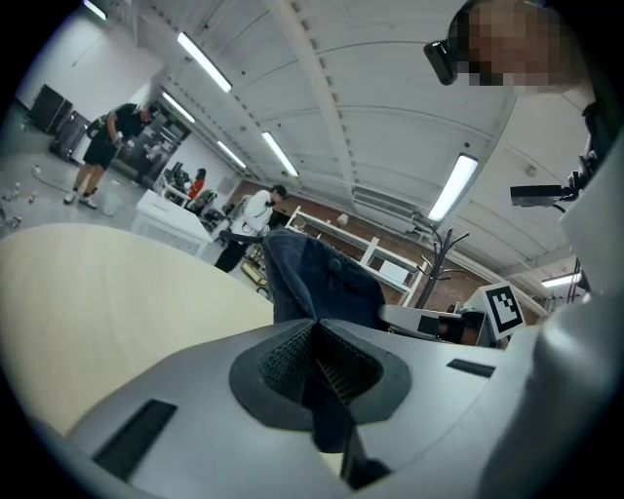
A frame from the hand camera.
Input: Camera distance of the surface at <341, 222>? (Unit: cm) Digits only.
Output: 312.6
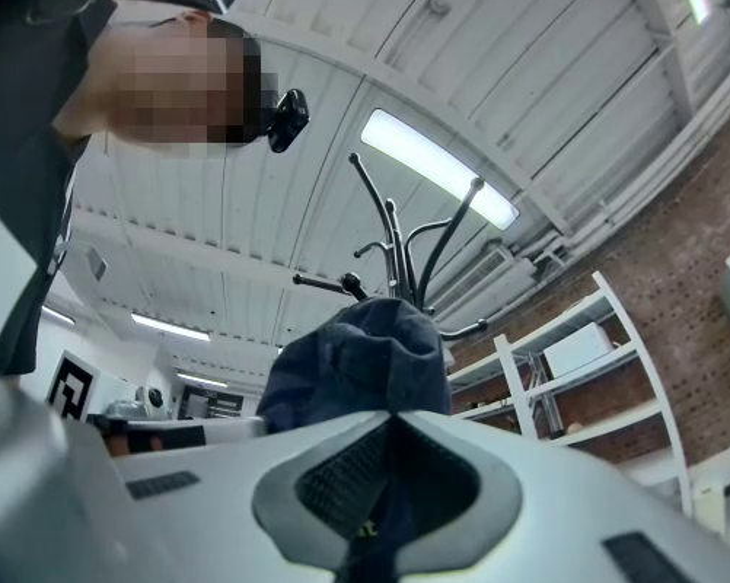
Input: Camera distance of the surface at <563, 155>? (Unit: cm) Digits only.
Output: 124.6
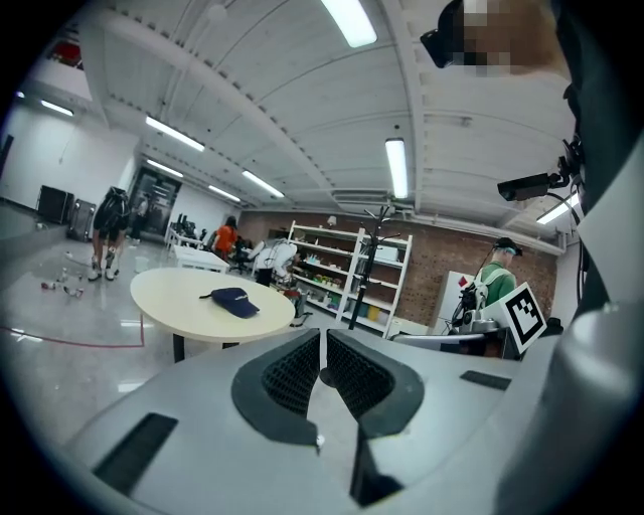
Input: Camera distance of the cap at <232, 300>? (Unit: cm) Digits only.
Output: 64.5
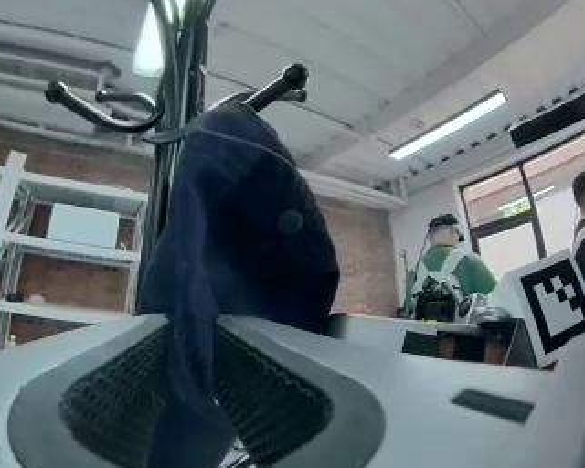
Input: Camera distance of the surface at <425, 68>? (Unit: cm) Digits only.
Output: 217.2
